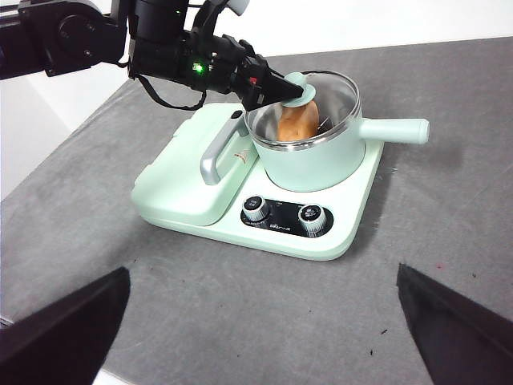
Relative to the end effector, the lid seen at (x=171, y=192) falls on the left.
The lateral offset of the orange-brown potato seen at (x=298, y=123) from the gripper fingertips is 5 centimetres right.
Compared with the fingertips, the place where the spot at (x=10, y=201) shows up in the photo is higher.
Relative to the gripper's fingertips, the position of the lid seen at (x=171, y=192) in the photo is higher.
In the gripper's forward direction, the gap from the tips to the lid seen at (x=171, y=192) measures 40 centimetres.
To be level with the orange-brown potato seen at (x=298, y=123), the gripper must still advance 38 centimetres.
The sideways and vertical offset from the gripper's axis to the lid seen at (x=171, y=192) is 14 centimetres left and 13 centimetres down.
